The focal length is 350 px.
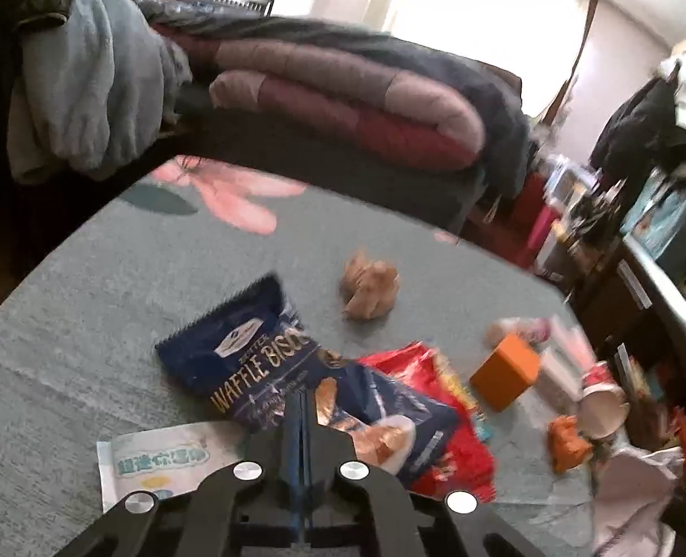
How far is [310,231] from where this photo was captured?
30.0cm

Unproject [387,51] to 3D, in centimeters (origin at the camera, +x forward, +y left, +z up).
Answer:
(52.4, -9.4, 41.1)

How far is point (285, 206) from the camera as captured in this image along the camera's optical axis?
32.3cm

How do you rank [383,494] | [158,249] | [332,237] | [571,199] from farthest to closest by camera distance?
[571,199] > [332,237] > [158,249] > [383,494]

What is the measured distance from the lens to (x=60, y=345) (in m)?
0.13

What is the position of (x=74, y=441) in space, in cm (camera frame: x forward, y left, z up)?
(10.0, 11.1, -6.7)

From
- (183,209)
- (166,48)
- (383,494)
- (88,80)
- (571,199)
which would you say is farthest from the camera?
(571,199)

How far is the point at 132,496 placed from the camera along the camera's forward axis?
5.5 centimetres

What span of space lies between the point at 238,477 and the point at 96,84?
0.55 m

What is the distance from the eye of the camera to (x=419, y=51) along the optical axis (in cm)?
51.8

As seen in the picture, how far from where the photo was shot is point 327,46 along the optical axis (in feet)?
1.82

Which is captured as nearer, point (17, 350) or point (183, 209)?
point (17, 350)

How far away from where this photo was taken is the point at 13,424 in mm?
89

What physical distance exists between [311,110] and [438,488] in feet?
2.00

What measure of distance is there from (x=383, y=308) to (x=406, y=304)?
40 millimetres

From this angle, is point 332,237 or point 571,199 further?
point 571,199

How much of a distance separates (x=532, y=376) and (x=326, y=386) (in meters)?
0.15

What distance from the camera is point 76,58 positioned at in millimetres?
306

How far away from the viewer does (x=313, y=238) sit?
0.29m

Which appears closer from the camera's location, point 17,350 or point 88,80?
point 17,350

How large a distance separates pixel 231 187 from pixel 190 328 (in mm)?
205

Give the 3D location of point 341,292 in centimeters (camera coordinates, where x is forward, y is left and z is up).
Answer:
(24.7, 0.1, -1.0)

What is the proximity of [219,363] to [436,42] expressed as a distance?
129.69 inches
